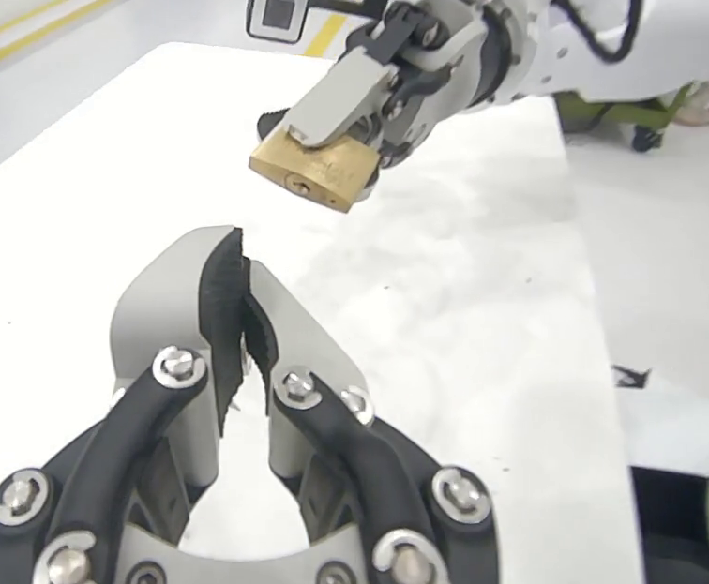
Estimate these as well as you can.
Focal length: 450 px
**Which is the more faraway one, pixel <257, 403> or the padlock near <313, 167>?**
Pixel <257, 403>

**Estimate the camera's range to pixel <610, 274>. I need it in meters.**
1.447 meters

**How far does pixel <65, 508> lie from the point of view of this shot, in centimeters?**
6.0 centimeters

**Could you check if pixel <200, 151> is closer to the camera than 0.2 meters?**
No

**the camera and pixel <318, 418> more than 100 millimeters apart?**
No

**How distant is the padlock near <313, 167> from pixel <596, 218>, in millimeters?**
1663 millimeters

